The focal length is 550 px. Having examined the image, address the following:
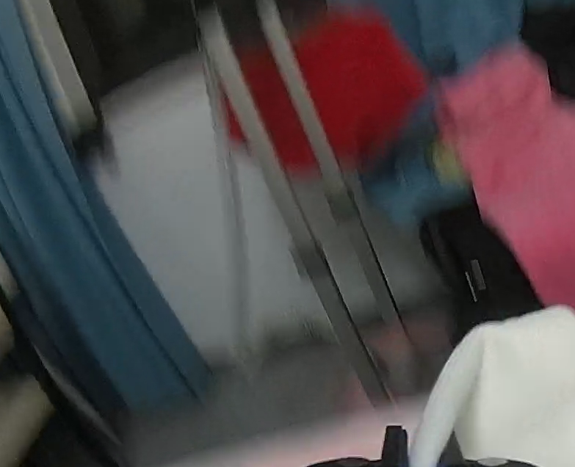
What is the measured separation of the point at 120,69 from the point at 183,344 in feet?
2.78

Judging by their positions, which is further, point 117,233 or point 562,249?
point 117,233

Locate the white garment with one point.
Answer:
[523,381]

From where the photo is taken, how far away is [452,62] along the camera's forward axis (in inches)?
46.03

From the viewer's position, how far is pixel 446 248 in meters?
0.97

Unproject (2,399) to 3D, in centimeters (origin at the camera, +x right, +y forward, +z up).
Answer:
(-85.8, 139.2, -43.3)

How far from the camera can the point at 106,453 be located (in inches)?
52.93

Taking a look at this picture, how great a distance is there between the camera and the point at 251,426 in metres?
1.47

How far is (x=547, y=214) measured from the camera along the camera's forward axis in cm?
81.9

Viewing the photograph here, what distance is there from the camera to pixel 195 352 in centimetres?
168.7

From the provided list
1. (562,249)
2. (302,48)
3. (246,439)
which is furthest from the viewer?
(246,439)

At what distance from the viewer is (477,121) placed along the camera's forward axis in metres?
1.02

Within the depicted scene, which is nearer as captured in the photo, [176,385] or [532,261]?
[532,261]

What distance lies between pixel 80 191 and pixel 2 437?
67.3 centimetres

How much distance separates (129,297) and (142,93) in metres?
0.58

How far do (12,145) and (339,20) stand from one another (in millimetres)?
1022

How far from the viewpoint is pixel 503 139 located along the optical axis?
38.23 inches

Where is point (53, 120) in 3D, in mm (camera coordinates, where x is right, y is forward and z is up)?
(-650, 1387, 319)
